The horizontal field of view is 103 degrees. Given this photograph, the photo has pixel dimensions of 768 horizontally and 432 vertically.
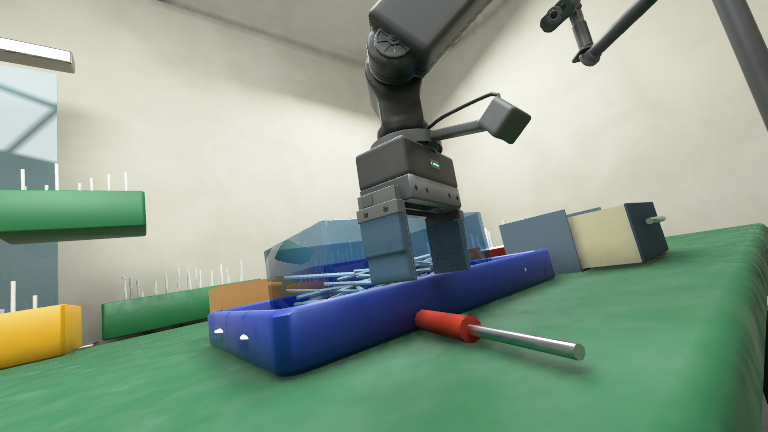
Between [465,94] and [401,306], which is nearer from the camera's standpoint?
[401,306]

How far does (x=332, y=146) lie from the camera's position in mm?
2353

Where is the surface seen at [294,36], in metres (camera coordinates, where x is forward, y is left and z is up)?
(2.306, 0.672, 1.348)

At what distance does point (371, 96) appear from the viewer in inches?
12.05

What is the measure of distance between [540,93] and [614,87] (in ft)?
1.456

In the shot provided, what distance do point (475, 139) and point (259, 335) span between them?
103.23 inches

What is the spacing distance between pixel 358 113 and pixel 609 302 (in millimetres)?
2541

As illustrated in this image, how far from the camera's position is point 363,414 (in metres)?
0.148

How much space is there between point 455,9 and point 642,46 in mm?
2186

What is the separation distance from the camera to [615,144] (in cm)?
184.7

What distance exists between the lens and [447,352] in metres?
0.220

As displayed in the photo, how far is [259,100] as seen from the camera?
6.839 feet

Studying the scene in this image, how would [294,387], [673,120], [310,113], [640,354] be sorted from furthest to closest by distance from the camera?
[310,113], [673,120], [294,387], [640,354]

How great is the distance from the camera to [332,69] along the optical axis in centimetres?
254.5

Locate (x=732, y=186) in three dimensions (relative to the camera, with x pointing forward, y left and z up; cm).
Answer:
(149.0, -169.0, 14.3)

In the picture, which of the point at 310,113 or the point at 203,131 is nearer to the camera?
the point at 203,131

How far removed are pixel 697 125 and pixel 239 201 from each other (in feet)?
8.261

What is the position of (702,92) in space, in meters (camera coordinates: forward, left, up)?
(1.556, -1.613, 0.625)

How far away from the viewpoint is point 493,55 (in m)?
2.448

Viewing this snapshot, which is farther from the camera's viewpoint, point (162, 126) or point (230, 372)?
point (162, 126)

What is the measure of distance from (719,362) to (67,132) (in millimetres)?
2162

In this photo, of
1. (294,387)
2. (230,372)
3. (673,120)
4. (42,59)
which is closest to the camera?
(294,387)

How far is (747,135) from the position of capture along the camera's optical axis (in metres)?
1.447
